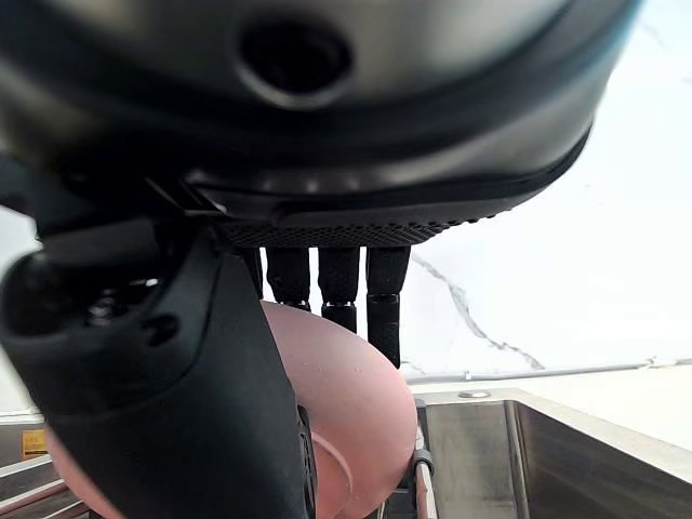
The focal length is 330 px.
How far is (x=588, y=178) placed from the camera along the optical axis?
0.44 m

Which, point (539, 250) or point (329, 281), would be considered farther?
point (539, 250)

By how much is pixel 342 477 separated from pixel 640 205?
1.706 ft

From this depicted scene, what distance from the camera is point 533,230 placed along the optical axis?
455mm

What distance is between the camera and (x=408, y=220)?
0.07 m

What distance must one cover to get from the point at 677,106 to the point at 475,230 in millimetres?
302

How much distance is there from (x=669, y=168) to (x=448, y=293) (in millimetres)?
325

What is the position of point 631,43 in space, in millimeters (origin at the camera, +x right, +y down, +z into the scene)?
(393, -312, 437)

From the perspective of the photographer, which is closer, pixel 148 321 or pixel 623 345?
pixel 148 321

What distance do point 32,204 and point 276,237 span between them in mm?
50

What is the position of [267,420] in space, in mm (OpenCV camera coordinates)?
(-16, 31, 68)

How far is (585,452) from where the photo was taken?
0.579 feet

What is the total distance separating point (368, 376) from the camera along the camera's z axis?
11.9 centimetres

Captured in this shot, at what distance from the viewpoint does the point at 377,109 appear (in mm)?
48

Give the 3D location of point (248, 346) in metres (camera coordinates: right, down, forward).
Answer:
(-0.019, 0.015, 0.065)

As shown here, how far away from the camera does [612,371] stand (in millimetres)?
392

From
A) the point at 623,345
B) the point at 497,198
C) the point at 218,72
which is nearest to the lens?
the point at 218,72

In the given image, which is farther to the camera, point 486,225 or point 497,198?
point 486,225

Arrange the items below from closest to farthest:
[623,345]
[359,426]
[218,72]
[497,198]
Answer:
[218,72] → [497,198] → [359,426] → [623,345]

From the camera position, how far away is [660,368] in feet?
1.25

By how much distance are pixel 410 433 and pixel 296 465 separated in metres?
0.07

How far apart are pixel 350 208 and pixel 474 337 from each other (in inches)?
17.86

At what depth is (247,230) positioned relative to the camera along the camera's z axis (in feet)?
0.26
